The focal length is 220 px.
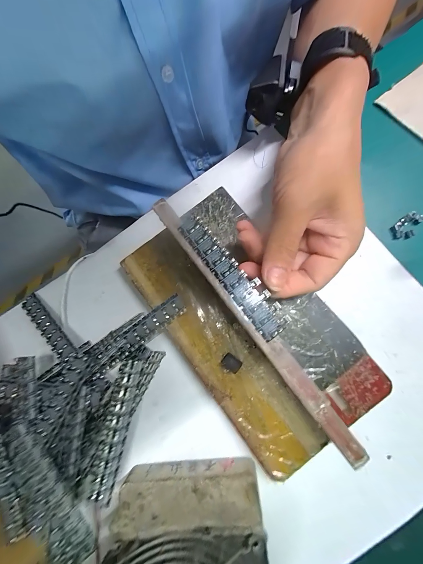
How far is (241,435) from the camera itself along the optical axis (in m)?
0.192

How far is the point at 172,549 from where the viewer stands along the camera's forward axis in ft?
0.518

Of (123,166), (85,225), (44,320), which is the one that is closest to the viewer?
(44,320)

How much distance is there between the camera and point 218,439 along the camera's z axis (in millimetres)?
202

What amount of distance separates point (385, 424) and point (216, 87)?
338 mm

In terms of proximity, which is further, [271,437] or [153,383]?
[153,383]

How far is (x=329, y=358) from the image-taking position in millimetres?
191

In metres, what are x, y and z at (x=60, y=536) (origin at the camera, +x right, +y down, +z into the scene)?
(-0.129, 0.218, 0.192)

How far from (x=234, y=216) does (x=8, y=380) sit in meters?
0.250

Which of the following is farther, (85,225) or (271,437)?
(85,225)

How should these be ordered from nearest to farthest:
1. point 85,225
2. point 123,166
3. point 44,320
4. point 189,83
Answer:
point 189,83 → point 44,320 → point 123,166 → point 85,225

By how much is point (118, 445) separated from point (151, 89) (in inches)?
12.07

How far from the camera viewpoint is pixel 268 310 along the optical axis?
0.158 meters

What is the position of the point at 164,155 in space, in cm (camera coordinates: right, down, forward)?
(-5.4, -14.6, 25.9)

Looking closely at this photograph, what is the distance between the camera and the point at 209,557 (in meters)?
0.149

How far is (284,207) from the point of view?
14.3 cm

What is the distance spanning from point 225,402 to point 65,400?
0.132 meters

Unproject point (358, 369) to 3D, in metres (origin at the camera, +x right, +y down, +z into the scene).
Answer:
(0.124, 0.074, 0.189)

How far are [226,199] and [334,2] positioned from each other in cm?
19.1

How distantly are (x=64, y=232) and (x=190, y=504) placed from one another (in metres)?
1.333

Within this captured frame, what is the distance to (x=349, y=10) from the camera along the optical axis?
0.193m

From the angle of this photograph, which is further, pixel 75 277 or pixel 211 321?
pixel 75 277

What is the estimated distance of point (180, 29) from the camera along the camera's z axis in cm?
16.8
